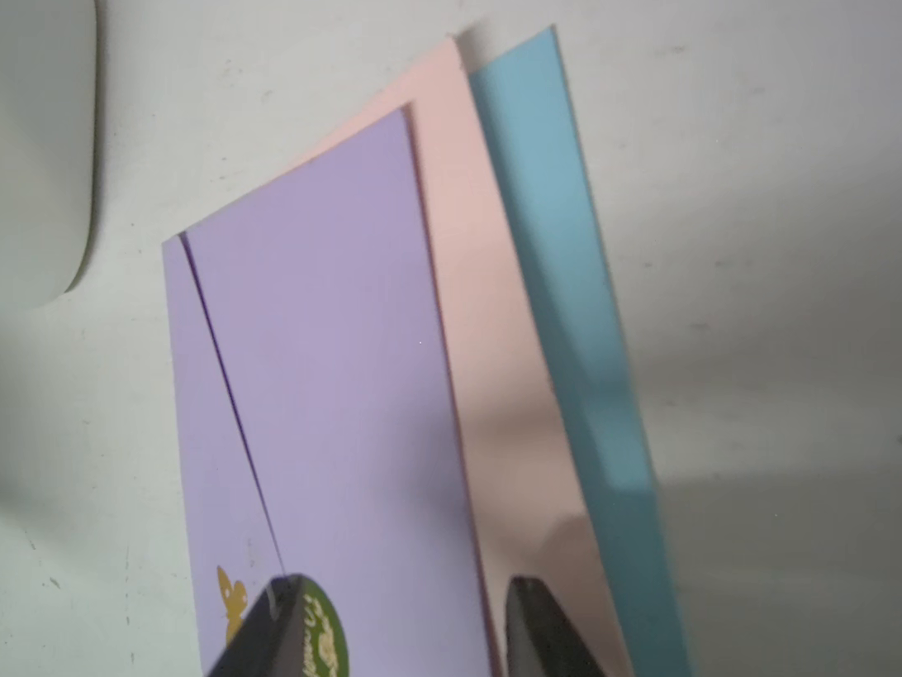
> How much should the end effector move right or left, up or down, and forward or back to get to the light blue envelope located at x=549, y=227?
2.9 cm to the right / 5.0 cm up / 3.8 cm forward
> how far should the hand go to the side and up or down to be in front of the pink envelope located at x=461, y=227
1.4 cm to the right / 4.6 cm up
> 8 cm forward along the gripper axis — would that still leave it short of the pink envelope located at x=461, y=227? Return a boolean.
false
